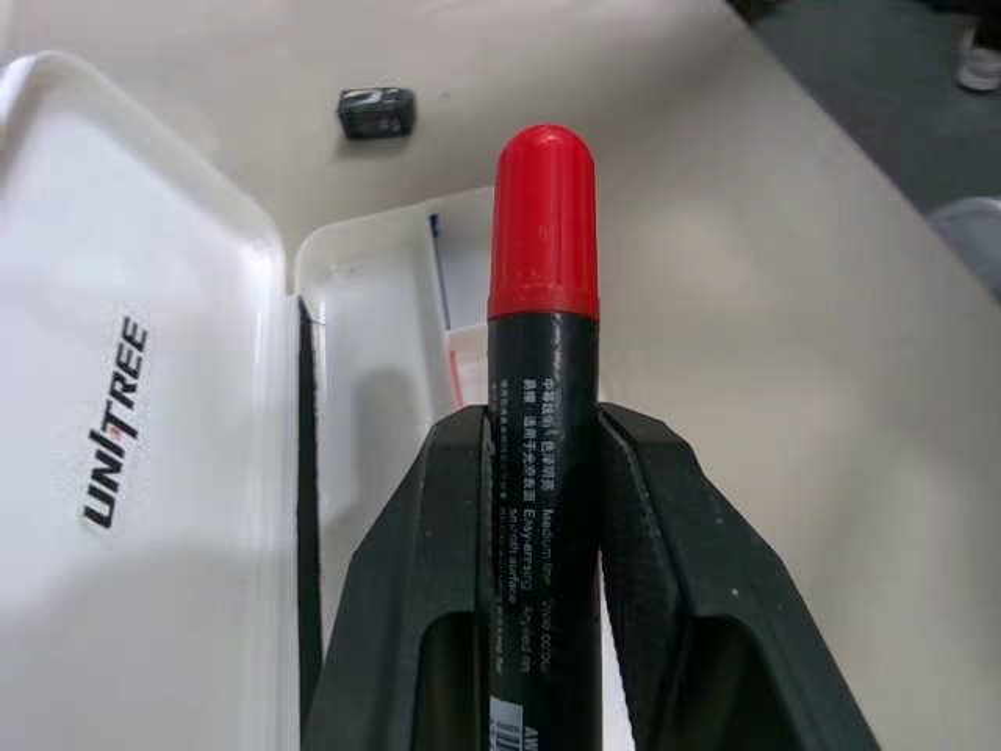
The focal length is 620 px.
[request] What's the z-distance of the red cap from the camera? Tell me briefly.
[reply] 9.7 centimeters, roughly.
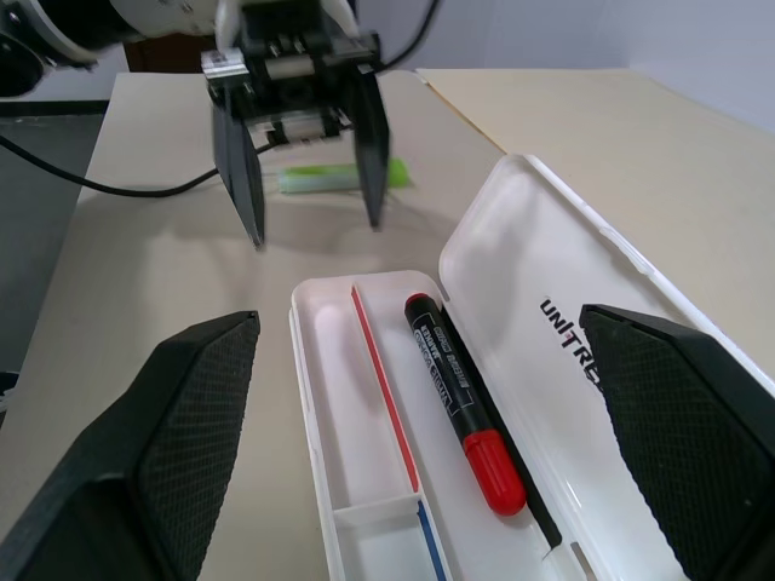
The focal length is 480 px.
[request] What's the z-distance of the red marker from the camera? Tell me briefly.
[reply] 22.0 centimeters, roughly.
